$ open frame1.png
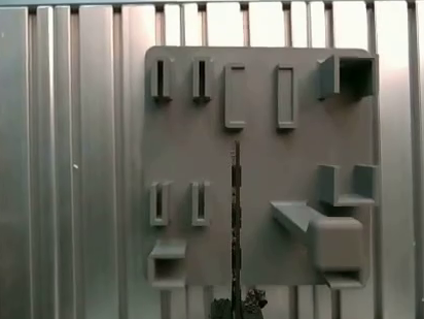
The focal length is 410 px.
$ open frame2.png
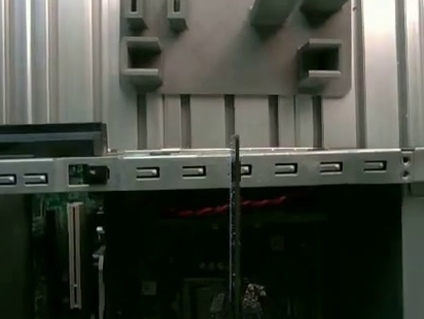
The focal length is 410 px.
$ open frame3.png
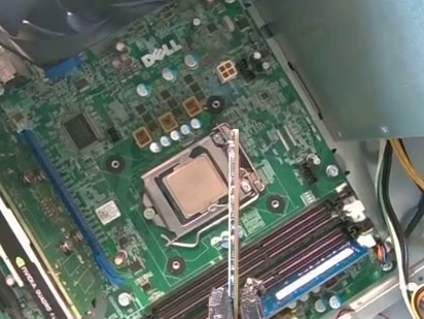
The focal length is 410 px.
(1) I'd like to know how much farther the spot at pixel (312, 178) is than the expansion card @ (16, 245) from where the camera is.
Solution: 72 millimeters
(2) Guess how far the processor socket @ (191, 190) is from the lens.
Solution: 259 millimeters
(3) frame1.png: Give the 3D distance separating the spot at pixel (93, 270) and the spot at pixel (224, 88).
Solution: 205 millimeters
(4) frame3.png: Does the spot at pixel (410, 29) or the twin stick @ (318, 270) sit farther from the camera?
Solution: the twin stick @ (318, 270)
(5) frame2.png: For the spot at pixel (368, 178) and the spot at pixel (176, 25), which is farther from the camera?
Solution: the spot at pixel (176, 25)
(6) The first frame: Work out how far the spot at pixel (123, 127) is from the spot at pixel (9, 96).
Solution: 109 millimeters
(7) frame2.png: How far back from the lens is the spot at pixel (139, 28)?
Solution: 355 millimeters
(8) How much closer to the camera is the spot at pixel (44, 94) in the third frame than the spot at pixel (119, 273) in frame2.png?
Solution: 58 millimeters
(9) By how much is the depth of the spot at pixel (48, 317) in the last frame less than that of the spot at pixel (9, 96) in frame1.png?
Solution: 179 millimeters
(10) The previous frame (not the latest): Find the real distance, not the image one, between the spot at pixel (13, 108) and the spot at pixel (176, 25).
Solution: 164 millimeters
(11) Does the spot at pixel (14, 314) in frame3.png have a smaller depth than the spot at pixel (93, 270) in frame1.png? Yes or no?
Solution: yes
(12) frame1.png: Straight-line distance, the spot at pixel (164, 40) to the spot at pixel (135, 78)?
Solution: 44 millimeters
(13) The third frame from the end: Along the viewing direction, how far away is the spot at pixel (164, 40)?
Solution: 375 millimeters
